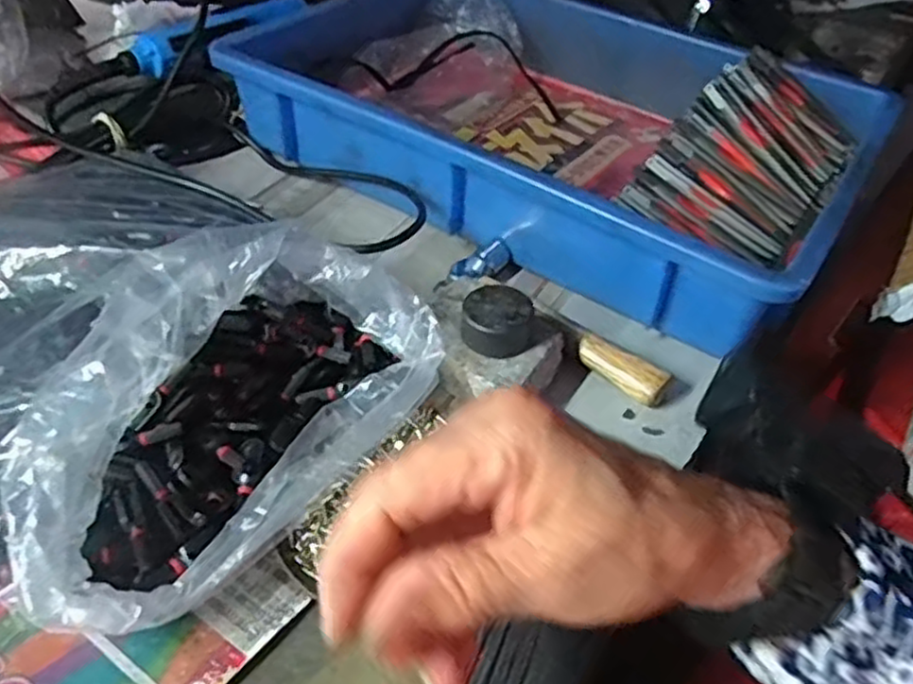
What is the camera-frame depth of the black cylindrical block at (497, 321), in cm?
39.4
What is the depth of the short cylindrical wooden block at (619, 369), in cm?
41.6
